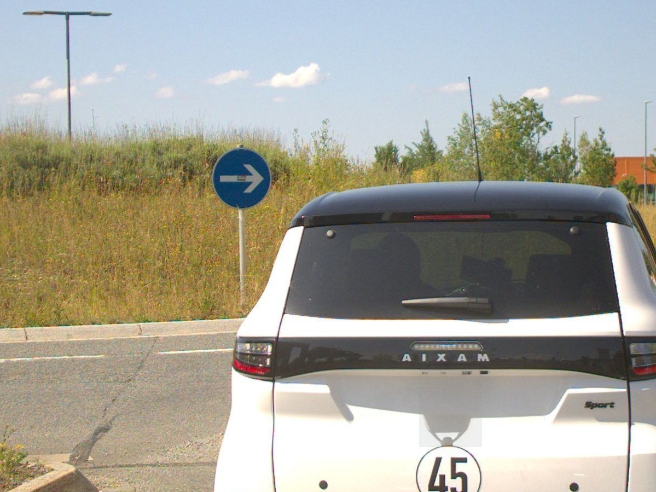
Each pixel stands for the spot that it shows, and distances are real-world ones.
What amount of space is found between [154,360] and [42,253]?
588 centimetres

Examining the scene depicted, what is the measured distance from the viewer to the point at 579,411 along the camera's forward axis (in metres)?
5.40

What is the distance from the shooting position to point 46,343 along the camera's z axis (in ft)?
52.0

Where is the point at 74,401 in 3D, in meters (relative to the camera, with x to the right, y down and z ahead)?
(-1.63, 0.99, 12.02)

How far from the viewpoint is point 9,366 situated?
46.0ft

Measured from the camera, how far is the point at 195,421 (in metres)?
11.1

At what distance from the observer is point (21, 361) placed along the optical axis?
14516mm

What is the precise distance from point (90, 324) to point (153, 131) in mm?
9407

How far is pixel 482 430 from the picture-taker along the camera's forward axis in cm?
540

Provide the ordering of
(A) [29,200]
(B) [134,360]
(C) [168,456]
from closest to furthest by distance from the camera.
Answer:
(C) [168,456] → (B) [134,360] → (A) [29,200]

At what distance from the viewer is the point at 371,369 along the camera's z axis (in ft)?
17.9

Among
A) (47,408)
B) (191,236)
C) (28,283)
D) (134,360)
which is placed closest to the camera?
(47,408)

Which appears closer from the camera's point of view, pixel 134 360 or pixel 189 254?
pixel 134 360

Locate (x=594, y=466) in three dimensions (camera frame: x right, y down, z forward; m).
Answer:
(0.76, 0.63, 5.37)

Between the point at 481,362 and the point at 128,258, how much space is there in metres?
14.7

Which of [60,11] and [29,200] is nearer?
[29,200]

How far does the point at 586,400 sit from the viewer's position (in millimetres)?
5391

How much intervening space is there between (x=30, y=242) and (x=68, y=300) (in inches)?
153

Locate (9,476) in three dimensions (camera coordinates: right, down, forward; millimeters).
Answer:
(-1433, 1032, 8441)

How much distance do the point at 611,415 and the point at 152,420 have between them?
6029 millimetres

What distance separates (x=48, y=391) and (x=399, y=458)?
7.48m

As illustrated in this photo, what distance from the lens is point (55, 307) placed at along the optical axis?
18.4m

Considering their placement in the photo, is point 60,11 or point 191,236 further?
point 60,11
